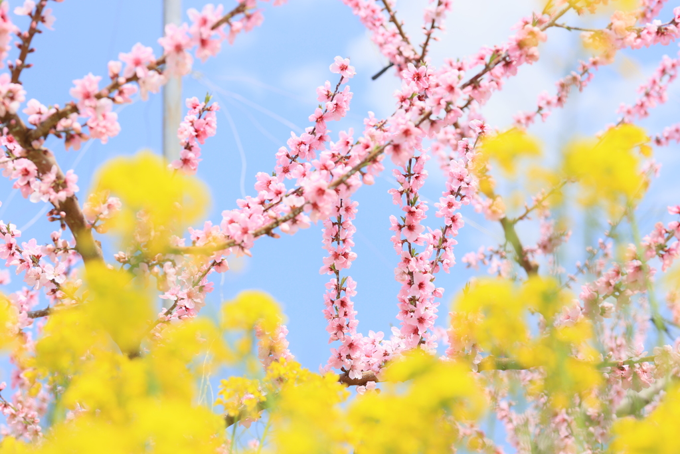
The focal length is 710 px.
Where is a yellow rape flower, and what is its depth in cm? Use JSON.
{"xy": [151, 197], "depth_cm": 40.3}
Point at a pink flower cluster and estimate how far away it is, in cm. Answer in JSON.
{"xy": [561, 94], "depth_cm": 97.2}
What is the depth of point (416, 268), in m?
0.67
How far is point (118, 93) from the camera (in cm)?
51.1
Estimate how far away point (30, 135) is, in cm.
53.2
